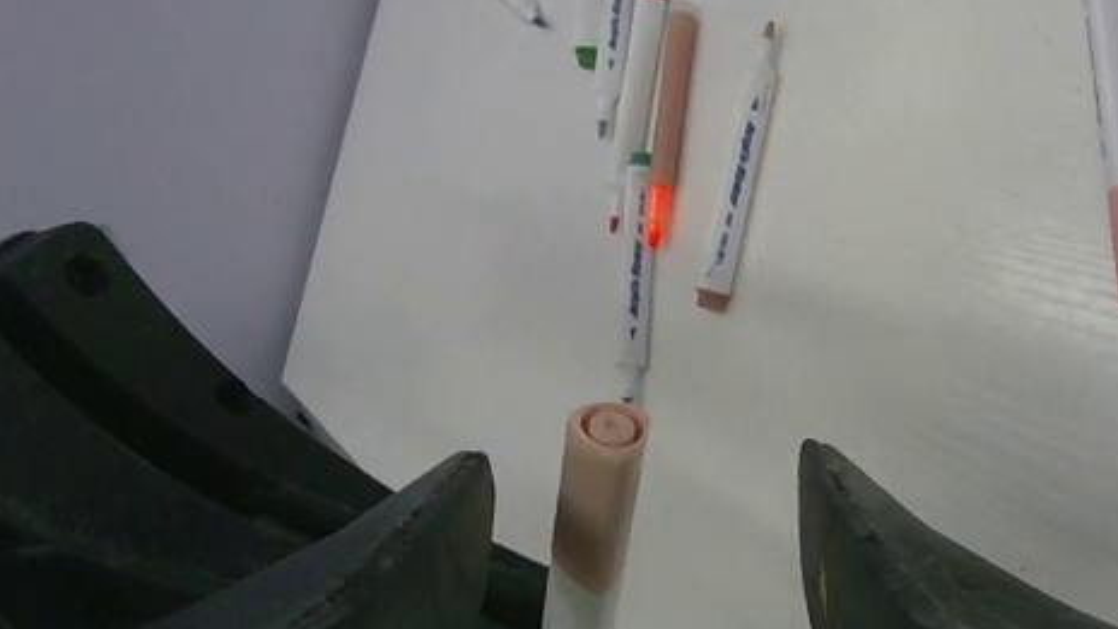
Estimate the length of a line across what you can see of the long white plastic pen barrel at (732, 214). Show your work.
Physical span ~ 10.6 cm
Opposite edges: (710, 309), (775, 38)
Span in pixels = sqrt((775 - 710)**2 + (309 - 38)**2) = 279 px
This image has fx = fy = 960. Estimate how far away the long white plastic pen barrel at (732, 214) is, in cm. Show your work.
Depth = focal length * physical span / span in pixels = 960 * 10.6 / 279 = 36.5 cm
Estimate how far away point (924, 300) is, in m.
0.29
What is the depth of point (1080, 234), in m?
0.26
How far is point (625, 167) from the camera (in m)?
0.41
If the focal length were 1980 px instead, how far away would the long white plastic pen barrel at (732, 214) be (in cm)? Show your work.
Depth = focal length * physical span / span in pixels = 1980 * 10.6 / 279 = 75.2 cm
